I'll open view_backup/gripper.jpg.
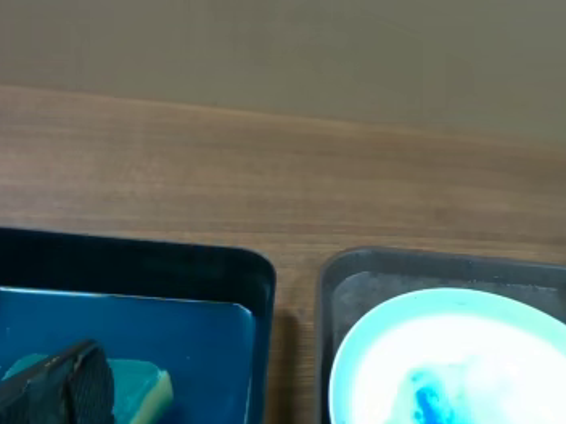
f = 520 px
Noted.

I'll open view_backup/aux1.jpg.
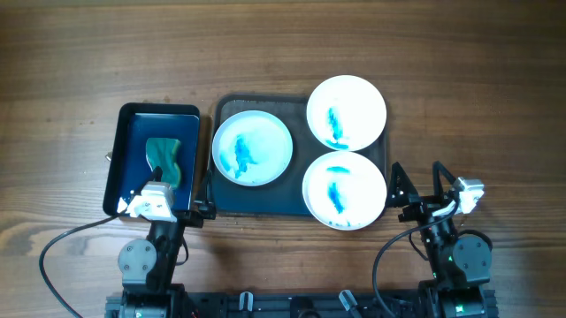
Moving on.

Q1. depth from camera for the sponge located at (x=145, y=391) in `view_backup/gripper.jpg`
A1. 25.5 cm.

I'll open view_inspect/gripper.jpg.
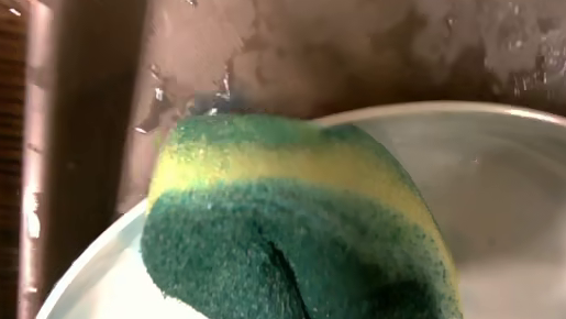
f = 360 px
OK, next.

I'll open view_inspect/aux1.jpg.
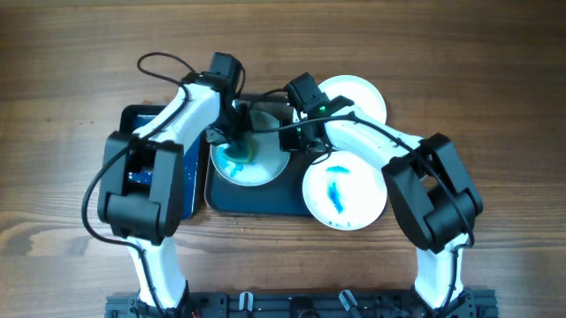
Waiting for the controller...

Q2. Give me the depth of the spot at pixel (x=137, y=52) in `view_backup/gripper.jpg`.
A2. 56.5 cm.

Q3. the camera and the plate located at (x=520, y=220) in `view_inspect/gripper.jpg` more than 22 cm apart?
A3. No.

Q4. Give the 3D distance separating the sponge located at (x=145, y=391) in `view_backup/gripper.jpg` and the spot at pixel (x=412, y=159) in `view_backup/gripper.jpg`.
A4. 37.9 cm.

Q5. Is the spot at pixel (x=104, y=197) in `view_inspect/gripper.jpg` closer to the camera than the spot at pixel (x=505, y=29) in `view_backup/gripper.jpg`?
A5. Yes.

